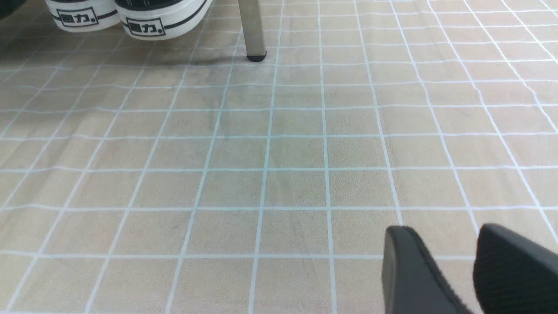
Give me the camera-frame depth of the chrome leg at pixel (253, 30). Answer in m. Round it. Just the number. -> 0.41
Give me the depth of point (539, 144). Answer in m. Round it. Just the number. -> 0.33
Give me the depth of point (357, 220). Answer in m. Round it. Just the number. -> 0.28
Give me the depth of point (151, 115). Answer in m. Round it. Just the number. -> 0.38
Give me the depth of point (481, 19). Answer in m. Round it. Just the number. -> 0.49
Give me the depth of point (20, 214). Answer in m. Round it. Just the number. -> 0.29
